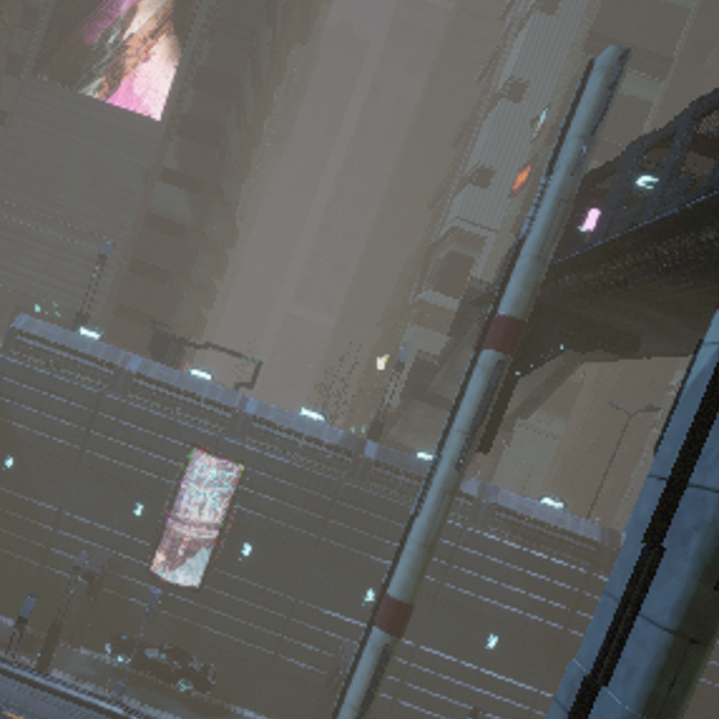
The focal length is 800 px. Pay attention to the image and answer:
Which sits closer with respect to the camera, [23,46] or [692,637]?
[692,637]

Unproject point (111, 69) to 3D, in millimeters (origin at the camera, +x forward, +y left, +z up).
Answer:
(67066, 20959, 23855)

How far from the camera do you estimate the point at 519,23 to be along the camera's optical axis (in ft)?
214

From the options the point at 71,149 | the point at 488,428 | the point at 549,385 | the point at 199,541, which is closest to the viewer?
the point at 488,428

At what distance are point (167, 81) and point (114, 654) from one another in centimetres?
4929

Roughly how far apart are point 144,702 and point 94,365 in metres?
15.6

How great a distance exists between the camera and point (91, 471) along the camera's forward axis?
119ft

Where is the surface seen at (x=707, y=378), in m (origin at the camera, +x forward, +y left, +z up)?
(12.21, -4.63, -0.36)

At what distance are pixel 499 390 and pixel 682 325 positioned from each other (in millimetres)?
4930

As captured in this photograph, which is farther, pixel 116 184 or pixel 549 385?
pixel 116 184

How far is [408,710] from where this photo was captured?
3742 cm

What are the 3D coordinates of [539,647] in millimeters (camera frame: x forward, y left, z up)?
(38453, -8081, -13608)

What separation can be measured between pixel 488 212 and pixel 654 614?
163ft

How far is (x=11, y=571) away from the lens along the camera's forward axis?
3570cm

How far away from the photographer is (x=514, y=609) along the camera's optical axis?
125 ft

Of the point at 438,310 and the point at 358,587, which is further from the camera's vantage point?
the point at 438,310

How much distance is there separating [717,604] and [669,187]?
12.1m

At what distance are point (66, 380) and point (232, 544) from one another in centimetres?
1103

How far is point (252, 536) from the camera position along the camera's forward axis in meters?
37.1

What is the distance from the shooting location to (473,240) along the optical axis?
194 ft

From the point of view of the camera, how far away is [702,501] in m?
11.0

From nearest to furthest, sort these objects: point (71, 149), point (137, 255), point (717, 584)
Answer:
point (717, 584) → point (71, 149) → point (137, 255)

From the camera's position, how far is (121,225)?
156 ft
